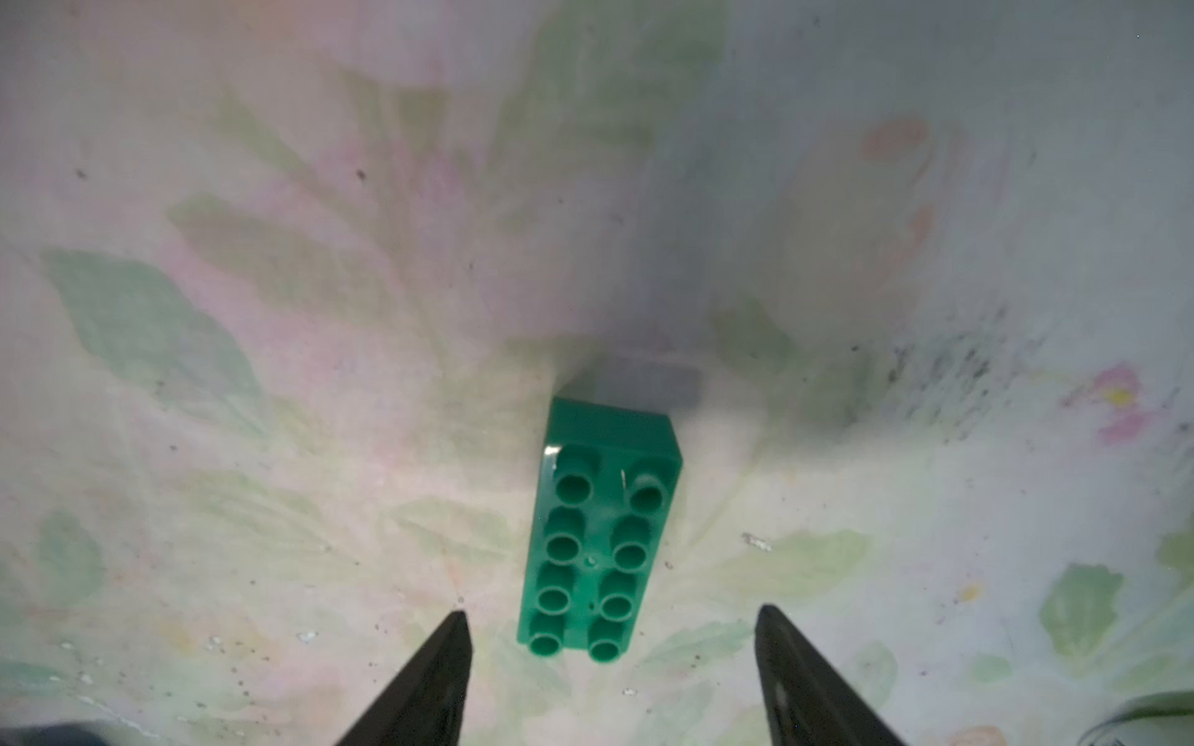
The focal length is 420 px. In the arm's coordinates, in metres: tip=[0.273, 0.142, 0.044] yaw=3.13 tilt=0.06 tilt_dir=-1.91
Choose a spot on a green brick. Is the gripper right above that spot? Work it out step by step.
Green brick: pixel (605, 535)
Going straight down, the gripper lands at: (605, 598)
Error right in the image ~ 0.001 m
Error up in the image ~ 0.016 m
Image right, in the arm's axes = (cos(yaw), sin(yaw)) = (cos(3.13), sin(3.13)) = (-1.000, 0.012)
Image up, in the arm's axes = (-sin(yaw), cos(yaw)) = (-0.012, -1.000)
Move = error right * image right + error up * image up = 0.001 * (-1.000, 0.012) + 0.016 * (-0.012, -1.000) = (-0.001, -0.016) m
Goal = tip + move = (0.273, 0.142) + (-0.001, -0.016) = (0.272, 0.126) m
Length of the move = sqrt((-0.001)**2 + (-0.016)**2) = 0.016 m
Lined up (within 0.02 m)? 0.016 < 0.02, so yes
